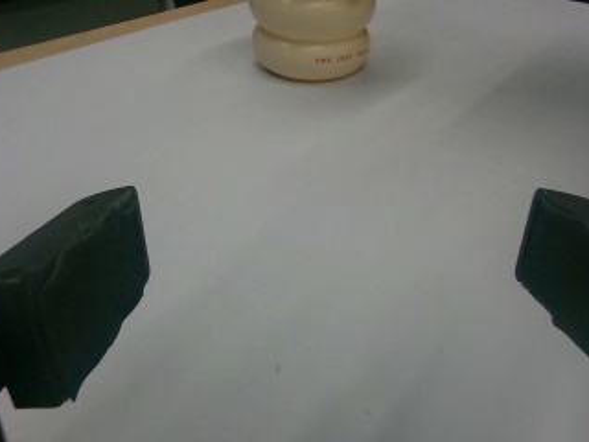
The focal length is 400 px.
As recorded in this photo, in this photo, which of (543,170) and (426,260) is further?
(543,170)

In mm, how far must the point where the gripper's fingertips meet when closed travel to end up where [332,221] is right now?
107

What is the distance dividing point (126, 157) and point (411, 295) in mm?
195

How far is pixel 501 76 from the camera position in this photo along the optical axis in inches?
14.34

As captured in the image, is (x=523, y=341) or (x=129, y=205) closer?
(x=129, y=205)

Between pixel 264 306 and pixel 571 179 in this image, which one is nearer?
pixel 264 306

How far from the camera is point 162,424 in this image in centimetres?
14.1

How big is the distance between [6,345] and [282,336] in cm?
11.6

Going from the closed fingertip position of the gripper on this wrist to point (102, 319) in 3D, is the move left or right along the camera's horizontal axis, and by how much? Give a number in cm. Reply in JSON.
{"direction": "left", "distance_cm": 4.8}

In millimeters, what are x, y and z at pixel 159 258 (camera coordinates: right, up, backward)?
(-66, -19, -198)

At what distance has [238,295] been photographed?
0.18 m

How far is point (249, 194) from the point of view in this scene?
23.4 centimetres

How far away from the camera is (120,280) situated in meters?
0.08

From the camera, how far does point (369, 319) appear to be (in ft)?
0.57

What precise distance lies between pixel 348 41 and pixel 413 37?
0.16 metres

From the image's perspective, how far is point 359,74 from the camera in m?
0.36

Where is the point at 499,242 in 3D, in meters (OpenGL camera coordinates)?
(0.108, -0.011, -0.208)

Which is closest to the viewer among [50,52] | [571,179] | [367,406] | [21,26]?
[367,406]

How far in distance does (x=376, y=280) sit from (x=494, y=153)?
14.7 cm

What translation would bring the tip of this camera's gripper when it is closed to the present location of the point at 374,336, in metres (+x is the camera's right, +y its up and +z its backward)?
(0.021, -0.046, -0.056)

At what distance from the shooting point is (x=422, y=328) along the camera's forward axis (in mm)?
170

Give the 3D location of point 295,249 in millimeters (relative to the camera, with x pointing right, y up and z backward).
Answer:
(1, -14, -202)

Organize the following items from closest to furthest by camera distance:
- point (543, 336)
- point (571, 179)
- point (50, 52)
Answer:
point (543, 336) → point (571, 179) → point (50, 52)

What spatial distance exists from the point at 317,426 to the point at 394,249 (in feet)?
0.31

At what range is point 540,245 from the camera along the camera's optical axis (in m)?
0.08

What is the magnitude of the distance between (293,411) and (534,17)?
57.8 cm

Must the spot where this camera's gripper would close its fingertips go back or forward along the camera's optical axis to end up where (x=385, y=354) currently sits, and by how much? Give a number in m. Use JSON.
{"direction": "forward", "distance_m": 0.050}
